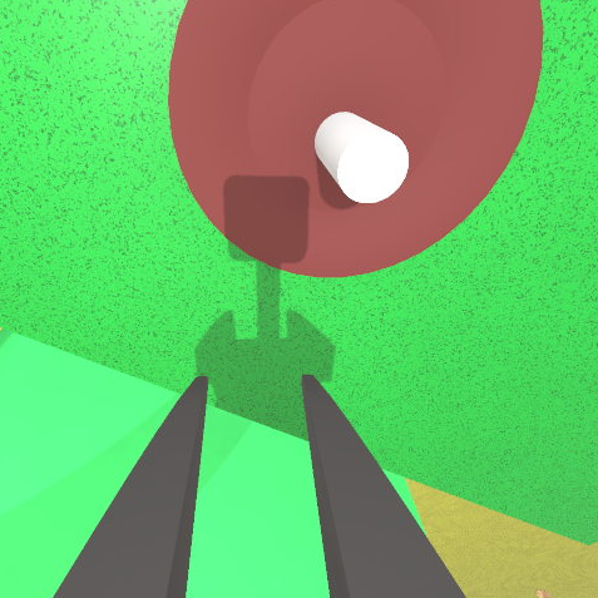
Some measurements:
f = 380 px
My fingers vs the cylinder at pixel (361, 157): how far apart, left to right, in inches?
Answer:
Right 1.8 in
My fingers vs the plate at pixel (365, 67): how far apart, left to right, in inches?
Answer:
Right 2.4 in
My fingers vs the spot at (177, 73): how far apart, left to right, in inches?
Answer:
Left 1.5 in
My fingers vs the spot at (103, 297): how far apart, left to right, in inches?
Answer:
Left 4.4 in
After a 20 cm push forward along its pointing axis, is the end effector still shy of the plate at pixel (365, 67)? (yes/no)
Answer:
No
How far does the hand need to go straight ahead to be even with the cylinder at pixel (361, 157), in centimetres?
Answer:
5.8 cm
